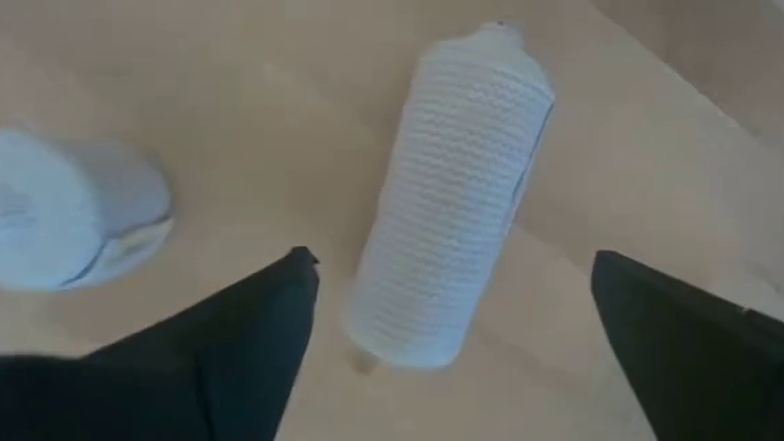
Operator: Would shifting the white gauze roll @ (479, 103) to the right, in the camera's view, reduce its clearance from the soft cylindrical roll @ (77, 199)?
Robot: no
Operator: With y pointing up, when moving the mouse from the white gauze roll @ (479, 103) to the soft cylindrical roll @ (77, 199), is the vertical offset positive or negative?
Robot: negative
Operator: Which edge of the photo, left or right, is the soft cylindrical roll @ (77, 199) nearer to?
Robot: left
